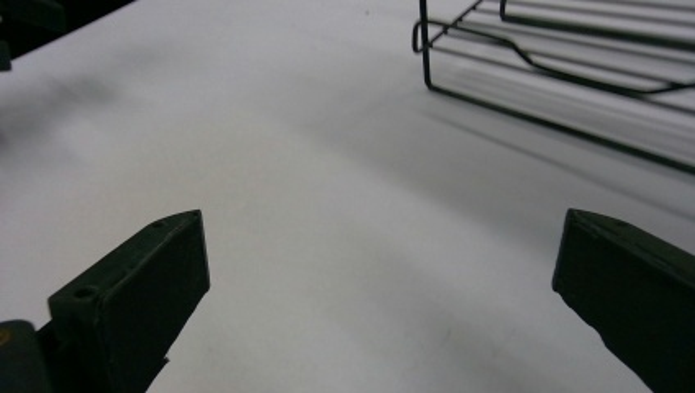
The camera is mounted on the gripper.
Find the distance between the desk seen at <313, 203> and the camera. [mm]
roughly 208 mm
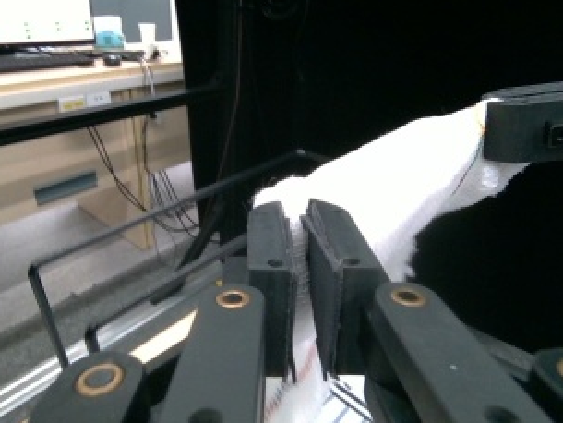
Find the distance between the point at <543, 67> and the camera. [mm]
roughly 890 mm
